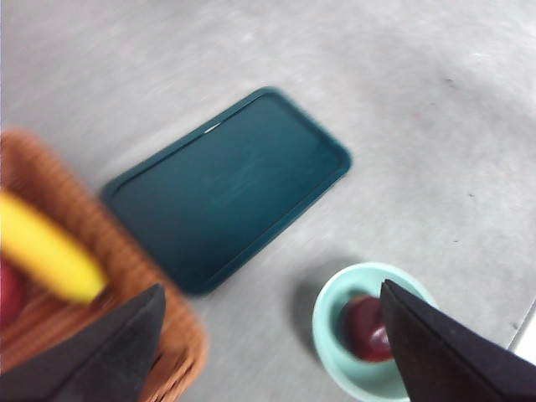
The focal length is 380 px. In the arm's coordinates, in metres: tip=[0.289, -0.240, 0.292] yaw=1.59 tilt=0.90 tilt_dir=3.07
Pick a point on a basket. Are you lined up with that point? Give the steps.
Basket: at (50, 275)
Going straight down, the gripper lands at: (243, 381)
Offset right in the image ≈ -0.167 m
Offset up in the image ≈ 0.074 m
Image right, in the arm's axes = (cos(yaw), sin(yaw)) = (cos(1.59), sin(1.59)) = (-0.019, 1.000)
Image up, in the arm's axes = (-sin(yaw), cos(yaw)) = (-1.000, -0.019)
Move = offset right · image right + offset up · image up = -0.167 · (-0.019, 1.000) + 0.074 · (-1.000, -0.019) = (-0.071, -0.168) m
New position = tip + move = (0.289, -0.240) + (-0.071, -0.168) = (0.218, -0.408) m
Distance to move = √((-0.071)² + (-0.168)²) = 0.182 m
Lined up (within 0.02 m)? 0.182 ≥ 0.02, so no
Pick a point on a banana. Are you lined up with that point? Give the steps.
Banana: at (50, 251)
Going straight down, the gripper lands at: (243, 381)
Offset right in the image ≈ -0.170 m
Offset up in the image ≈ 0.093 m
Image right, in the arm's axes = (cos(yaw), sin(yaw)) = (cos(1.59), sin(1.59)) = (-0.019, 1.000)
Image up, in the arm's axes = (-sin(yaw), cos(yaw)) = (-1.000, -0.019)
Move = offset right · image right + offset up · image up = -0.170 · (-0.019, 1.000) + 0.093 · (-1.000, -0.019) = (-0.090, -0.172) m
New position = tip + move = (0.289, -0.240) + (-0.090, -0.172) = (0.199, -0.412) m
Distance to move = √((-0.090)² + (-0.172)²) = 0.194 m
Lined up (within 0.02 m)? 0.194 ≥ 0.02, so no
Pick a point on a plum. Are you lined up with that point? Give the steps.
Plum: at (369, 328)
Going straight down, the gripper lands at: (243, 381)
Offset right in the image ≈ 0.110 m
Offset up in the image ≈ 0.040 m
Image right, in the arm's axes = (cos(yaw), sin(yaw)) = (cos(1.59), sin(1.59)) = (-0.019, 1.000)
Image up, in the arm's axes = (-sin(yaw), cos(yaw)) = (-1.000, -0.019)
Move = offset right · image right + offset up · image up = 0.110 · (-0.019, 1.000) + 0.040 · (-1.000, -0.019) = (-0.042, 0.109) m
New position = tip + move = (0.289, -0.240) + (-0.042, 0.109) = (0.247, -0.131) m
Distance to move = √((-0.042)² + 0.109²) = 0.117 m
Lined up (within 0.02 m)? 0.117 ≥ 0.02, so no
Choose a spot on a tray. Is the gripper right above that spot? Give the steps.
Tray: at (226, 189)
Going straight down, the gripper lands at: (243, 381)
Offset right in the image ≈ -0.028 m
Offset up in the image ≈ 0.198 m
Image right, in the arm's axes = (cos(yaw), sin(yaw)) = (cos(1.59), sin(1.59)) = (-0.019, 1.000)
Image up, in the arm's axes = (-sin(yaw), cos(yaw)) = (-1.000, -0.019)
Move = offset right · image right + offset up · image up = -0.028 · (-0.019, 1.000) + 0.198 · (-1.000, -0.019) = (-0.197, -0.032) m
New position = tip + move = (0.289, -0.240) + (-0.197, -0.032) = (0.092, -0.272) m
Distance to move = √((-0.197)² + (-0.032)²) = 0.200 m
Lined up (within 0.02 m)? 0.200 ≥ 0.02, so no
